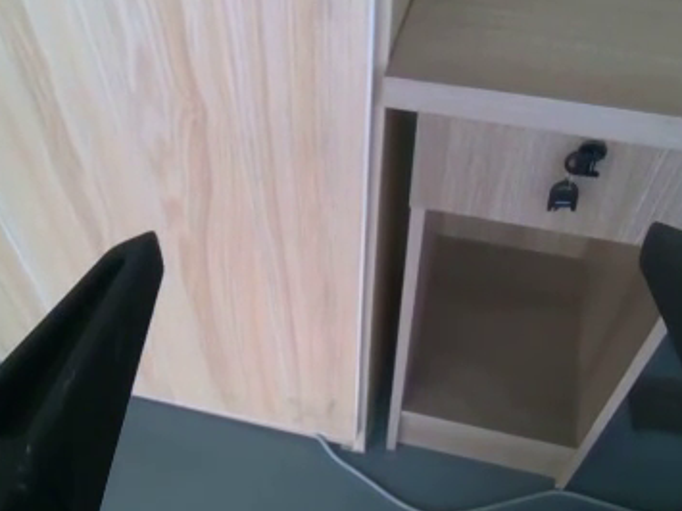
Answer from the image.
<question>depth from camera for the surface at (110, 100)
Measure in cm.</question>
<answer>56.9 centimetres.</answer>
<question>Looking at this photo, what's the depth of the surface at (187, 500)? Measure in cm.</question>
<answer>95.5 centimetres.</answer>
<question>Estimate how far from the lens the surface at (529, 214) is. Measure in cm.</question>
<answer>58.0 centimetres.</answer>
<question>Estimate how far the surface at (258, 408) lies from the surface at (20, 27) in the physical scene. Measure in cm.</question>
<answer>58.8 centimetres.</answer>
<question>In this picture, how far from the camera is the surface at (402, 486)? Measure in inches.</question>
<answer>38.8 inches.</answer>
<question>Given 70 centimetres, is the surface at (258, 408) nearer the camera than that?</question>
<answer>No.</answer>
